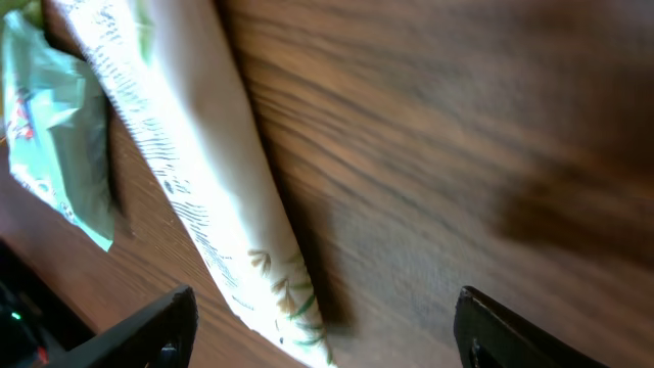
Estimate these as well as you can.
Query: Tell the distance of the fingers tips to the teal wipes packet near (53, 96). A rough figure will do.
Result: The fingertips are 7 in from the teal wipes packet near (53, 96).
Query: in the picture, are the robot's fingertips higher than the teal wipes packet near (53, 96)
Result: No.
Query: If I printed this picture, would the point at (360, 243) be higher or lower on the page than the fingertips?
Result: The point at (360, 243) is higher in the picture.
